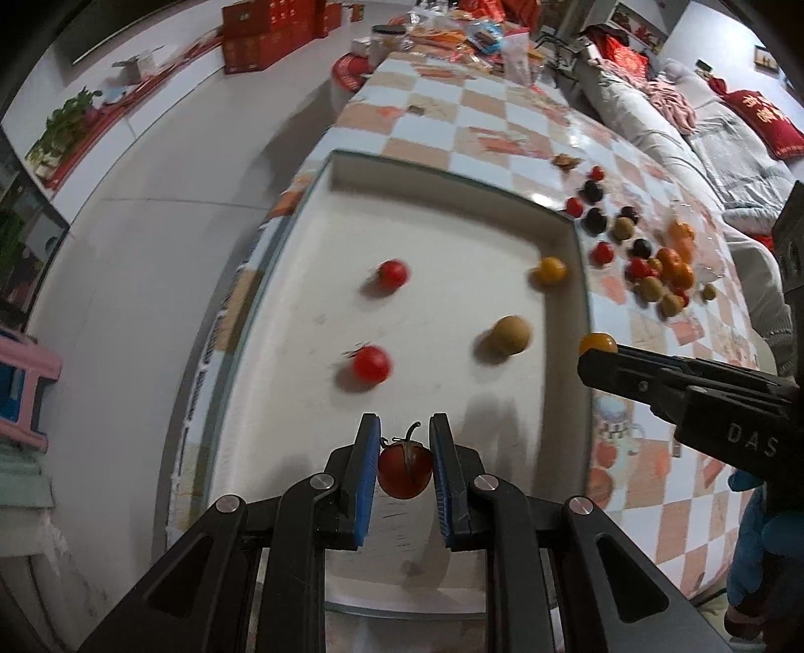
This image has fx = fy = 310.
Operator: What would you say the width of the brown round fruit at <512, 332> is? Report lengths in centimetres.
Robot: 2.7
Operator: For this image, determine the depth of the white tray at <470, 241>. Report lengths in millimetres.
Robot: 231
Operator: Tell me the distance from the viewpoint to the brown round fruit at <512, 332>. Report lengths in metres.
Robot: 0.183
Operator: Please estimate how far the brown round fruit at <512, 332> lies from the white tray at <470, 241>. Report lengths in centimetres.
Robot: 8.9
